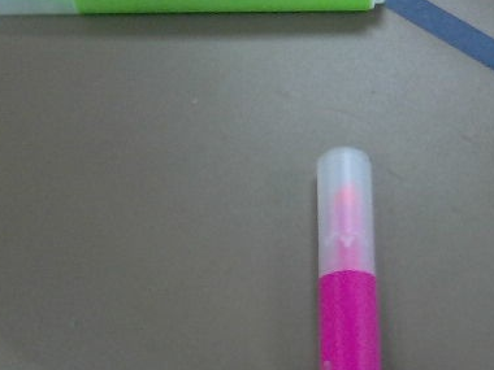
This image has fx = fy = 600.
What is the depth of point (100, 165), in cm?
18.1
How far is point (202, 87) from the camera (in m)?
0.189
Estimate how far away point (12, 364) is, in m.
0.164
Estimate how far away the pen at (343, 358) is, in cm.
15.8
